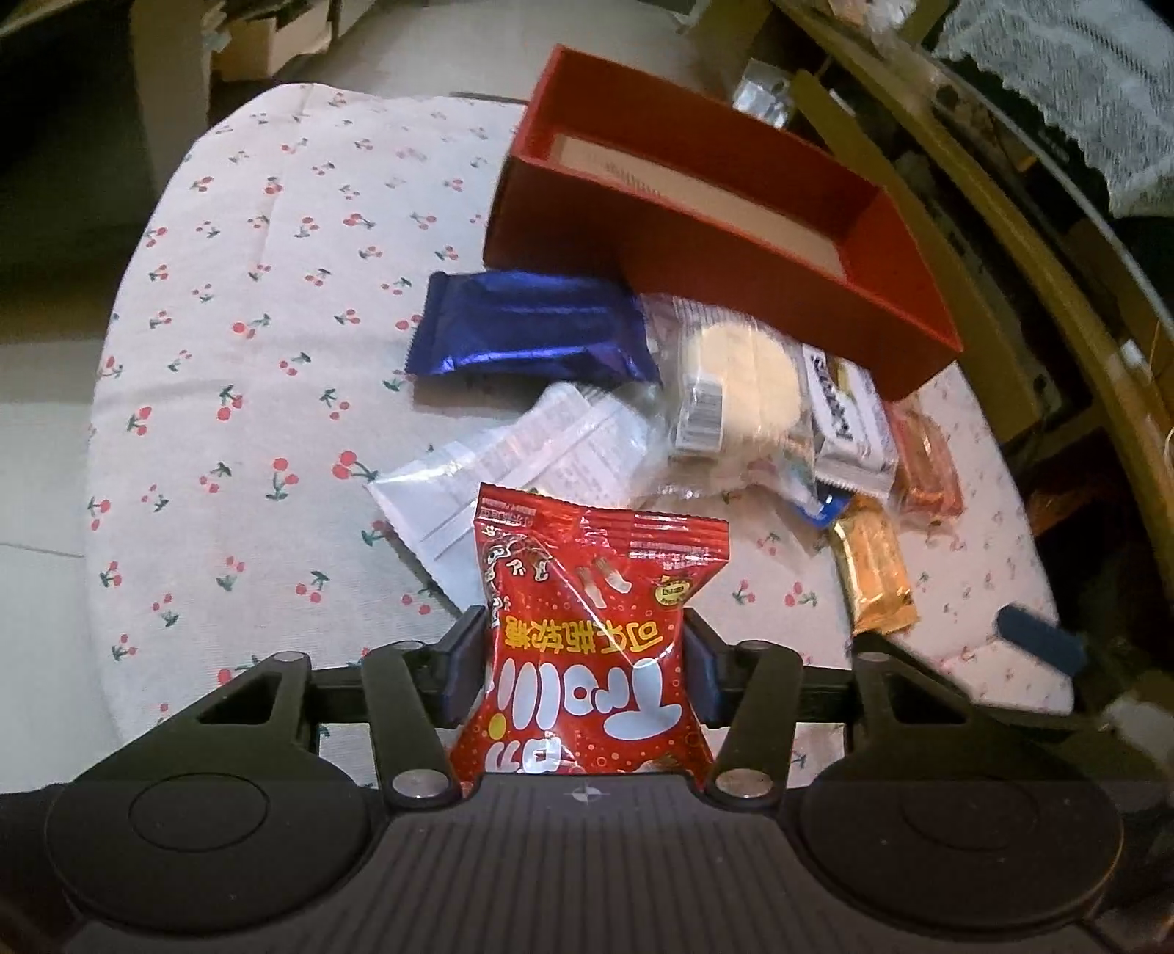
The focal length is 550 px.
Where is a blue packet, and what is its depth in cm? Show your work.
Pixel: (491, 323)
Opposite edges: (420, 320), (645, 333)
Apparent span = √((645 - 420)² + (333 - 320)²) = 225 px
True span ≈ 9.8 cm
Depth = focal length × true span / apparent span = 550 × 9.8 / 225 = 24.0 cm
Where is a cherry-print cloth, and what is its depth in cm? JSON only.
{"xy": [254, 392], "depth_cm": 19.3}
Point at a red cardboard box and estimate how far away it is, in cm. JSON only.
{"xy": [727, 243], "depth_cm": 23.5}
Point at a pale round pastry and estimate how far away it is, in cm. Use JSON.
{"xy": [756, 372], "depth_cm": 21.7}
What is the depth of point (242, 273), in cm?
21.2
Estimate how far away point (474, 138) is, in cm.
31.0
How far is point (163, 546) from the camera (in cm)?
15.8
